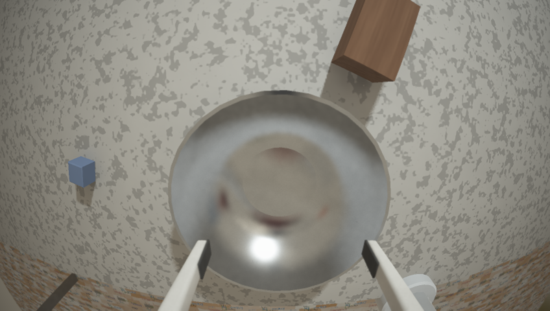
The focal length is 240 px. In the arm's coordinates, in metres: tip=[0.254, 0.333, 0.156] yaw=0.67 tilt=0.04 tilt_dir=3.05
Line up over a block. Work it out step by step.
Block: pixel (376, 38)
Spot straight below the gripper: (285, 176)
Error right in the picture ≈ 0.065 m
Error up in the picture ≈ 0.126 m
Picture right, in the arm's axes = (cos(yaw), sin(yaw)) = (cos(0.67), sin(0.67)) = (0.784, 0.621)
Picture up, in the arm's axes = (-sin(yaw), cos(yaw)) = (-0.621, 0.784)
Move = error right × picture right + error up × picture up = 0.065 × (0.784, 0.621) + 0.126 × (-0.621, 0.784) = (-0.027, 0.139) m
New position = tip + move = (0.254, 0.333) + (-0.027, 0.139) = (0.227, 0.472) m
Distance to move = √((-0.027)² + 0.139²) = 0.142 m
Already lined up (within 0.02 m)? 0.142 ≥ 0.02, so no
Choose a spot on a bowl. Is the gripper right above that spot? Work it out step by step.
Bowl: pixel (279, 190)
Spot straight below the gripper: (285, 176)
Error right in the picture ≈ -0.005 m
Error up in the picture ≈ -0.015 m
Picture right, in the arm's axes = (cos(yaw), sin(yaw)) = (cos(0.67), sin(0.67)) = (0.784, 0.621)
Picture up, in the arm's axes = (-sin(yaw), cos(yaw)) = (-0.621, 0.784)
Move = error right × picture right + error up × picture up = -0.005 × (0.784, 0.621) + (-0.015) × (-0.621, 0.784) = (0.005, -0.015) m
New position = tip + move = (0.254, 0.333) + (0.005, -0.015) = (0.259, 0.318) m
Distance to move = √(0.005² + (-0.015)²) = 0.016 m
Lined up (within 0.02 m)? 0.016 < 0.02, so yes
